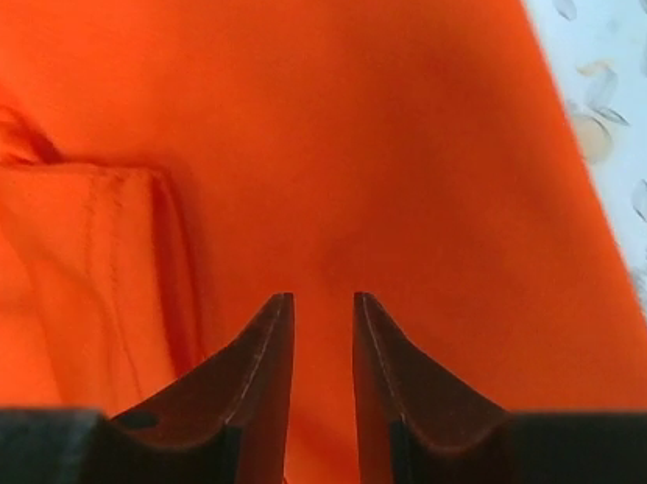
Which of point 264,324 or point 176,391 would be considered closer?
point 176,391

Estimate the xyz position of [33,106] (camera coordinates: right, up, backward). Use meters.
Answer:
(-0.081, 0.038, -0.170)

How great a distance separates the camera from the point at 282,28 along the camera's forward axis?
0.160 metres

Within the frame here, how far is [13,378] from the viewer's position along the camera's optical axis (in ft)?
0.639

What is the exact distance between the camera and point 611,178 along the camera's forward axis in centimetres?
16.5

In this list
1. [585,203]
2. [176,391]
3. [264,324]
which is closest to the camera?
[176,391]

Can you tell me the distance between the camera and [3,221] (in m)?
0.178

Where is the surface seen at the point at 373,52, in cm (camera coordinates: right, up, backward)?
(1.3, 5.0, -16.0)

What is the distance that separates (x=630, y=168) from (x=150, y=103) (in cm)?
13.2

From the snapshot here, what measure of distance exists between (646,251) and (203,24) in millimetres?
137

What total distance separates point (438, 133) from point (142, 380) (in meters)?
0.108

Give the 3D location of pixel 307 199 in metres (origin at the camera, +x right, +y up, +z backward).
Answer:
(-0.004, 0.012, -0.172)

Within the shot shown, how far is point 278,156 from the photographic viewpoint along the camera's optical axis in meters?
0.169

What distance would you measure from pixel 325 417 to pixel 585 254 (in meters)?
0.090

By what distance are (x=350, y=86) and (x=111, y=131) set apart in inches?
2.65

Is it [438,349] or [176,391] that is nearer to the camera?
[176,391]

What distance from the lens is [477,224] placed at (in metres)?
0.170

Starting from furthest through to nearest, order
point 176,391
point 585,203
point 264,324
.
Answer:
point 585,203
point 264,324
point 176,391

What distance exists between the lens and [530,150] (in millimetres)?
163

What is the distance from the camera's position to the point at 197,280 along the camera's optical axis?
178mm

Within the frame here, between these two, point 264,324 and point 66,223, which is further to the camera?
point 66,223

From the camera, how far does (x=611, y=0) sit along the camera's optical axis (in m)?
0.151

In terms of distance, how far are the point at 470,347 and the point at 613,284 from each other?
45mm
